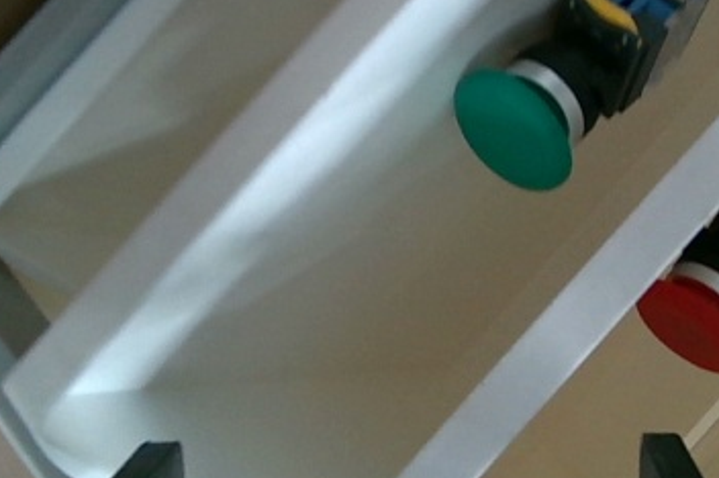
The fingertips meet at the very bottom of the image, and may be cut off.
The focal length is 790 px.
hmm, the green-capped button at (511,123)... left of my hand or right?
right
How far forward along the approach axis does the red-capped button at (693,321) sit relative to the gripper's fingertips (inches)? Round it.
3
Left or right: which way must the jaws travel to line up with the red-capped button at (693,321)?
right
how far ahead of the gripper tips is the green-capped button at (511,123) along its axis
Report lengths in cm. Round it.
4
